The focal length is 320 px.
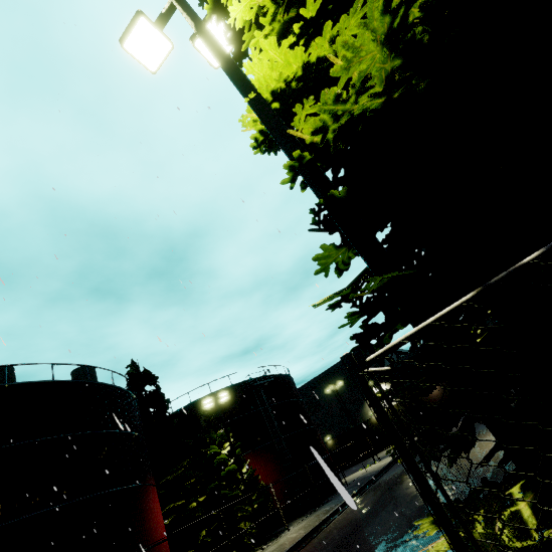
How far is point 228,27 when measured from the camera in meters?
6.02

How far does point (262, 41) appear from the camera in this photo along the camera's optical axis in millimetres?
4431

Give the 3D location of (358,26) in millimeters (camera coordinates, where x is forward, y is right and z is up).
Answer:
(2376, 587, 1772)

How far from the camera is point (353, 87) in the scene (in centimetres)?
249

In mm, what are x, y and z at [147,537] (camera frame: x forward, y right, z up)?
(16717, -6943, -14127)

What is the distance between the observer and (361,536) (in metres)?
12.2

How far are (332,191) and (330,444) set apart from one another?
63.9m

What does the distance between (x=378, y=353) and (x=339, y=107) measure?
206cm

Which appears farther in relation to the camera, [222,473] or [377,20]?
[222,473]

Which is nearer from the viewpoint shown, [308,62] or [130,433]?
[308,62]

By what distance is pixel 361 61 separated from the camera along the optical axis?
8.28 ft

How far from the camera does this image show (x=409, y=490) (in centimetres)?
1570

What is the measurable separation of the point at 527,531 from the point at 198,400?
3120 centimetres

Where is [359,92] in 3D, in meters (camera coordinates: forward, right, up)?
(2.55, 0.64, 1.41)

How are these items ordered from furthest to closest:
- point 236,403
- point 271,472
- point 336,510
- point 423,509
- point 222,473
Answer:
point 236,403 → point 271,472 → point 222,473 → point 336,510 → point 423,509

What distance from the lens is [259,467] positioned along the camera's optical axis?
27294 millimetres

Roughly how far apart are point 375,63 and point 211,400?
83.9 ft

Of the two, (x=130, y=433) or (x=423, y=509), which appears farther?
(x=130, y=433)

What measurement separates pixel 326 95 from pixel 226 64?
2402 millimetres

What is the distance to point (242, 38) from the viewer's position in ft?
18.5

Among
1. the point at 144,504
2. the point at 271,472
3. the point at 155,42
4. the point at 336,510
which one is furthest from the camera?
the point at 271,472

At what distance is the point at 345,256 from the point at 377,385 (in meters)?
1.82

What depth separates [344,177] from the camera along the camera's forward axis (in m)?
3.85
